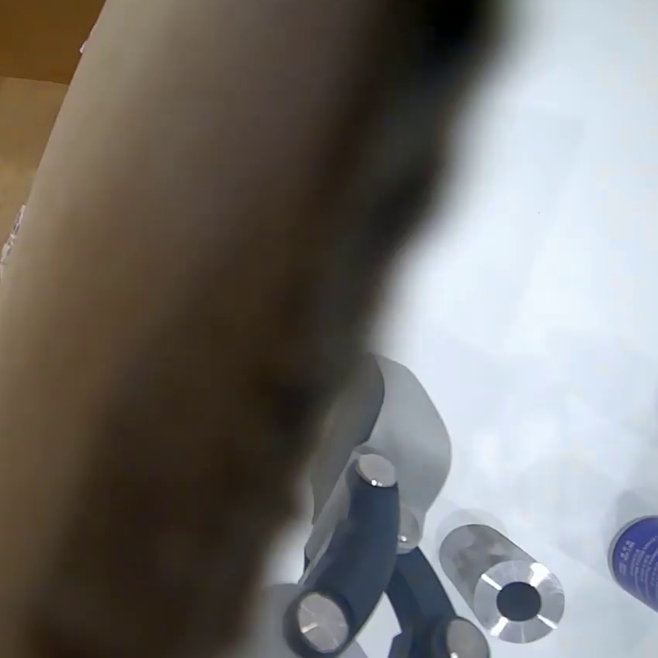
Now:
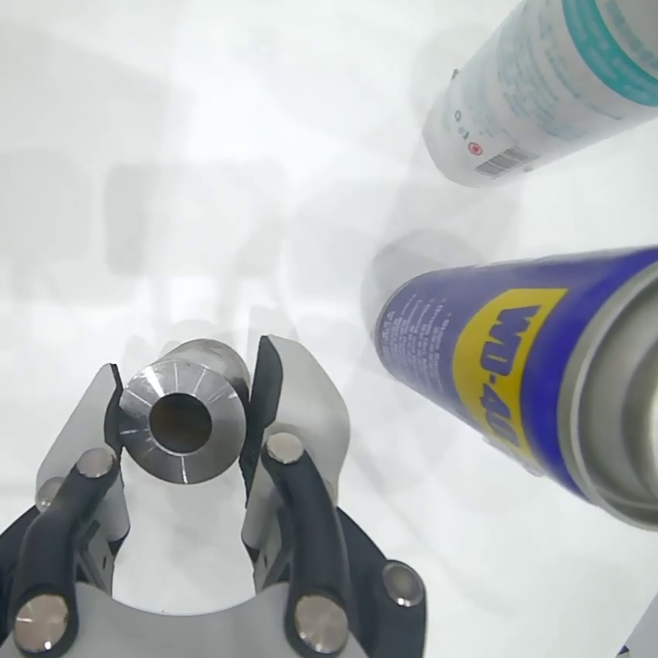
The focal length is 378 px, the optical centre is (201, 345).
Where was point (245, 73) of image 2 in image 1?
[548, 357]
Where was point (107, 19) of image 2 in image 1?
[456, 297]
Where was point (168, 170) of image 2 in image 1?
[480, 403]
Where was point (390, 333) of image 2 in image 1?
[631, 557]
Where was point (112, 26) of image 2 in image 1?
[459, 302]
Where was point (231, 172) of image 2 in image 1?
[527, 417]
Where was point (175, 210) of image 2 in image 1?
[480, 431]
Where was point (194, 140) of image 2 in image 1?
[504, 389]
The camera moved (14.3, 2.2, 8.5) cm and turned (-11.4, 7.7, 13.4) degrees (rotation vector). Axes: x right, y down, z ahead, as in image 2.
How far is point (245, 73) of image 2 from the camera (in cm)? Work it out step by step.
Match in image 1: (548, 357)
Lens distortion: too large to triangulate
Depth by eye ≈ 13.4 cm
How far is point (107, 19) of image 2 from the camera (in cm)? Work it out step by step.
Match in image 1: (456, 297)
Lens distortion: too large to triangulate
Depth by eye ≈ 13.8 cm
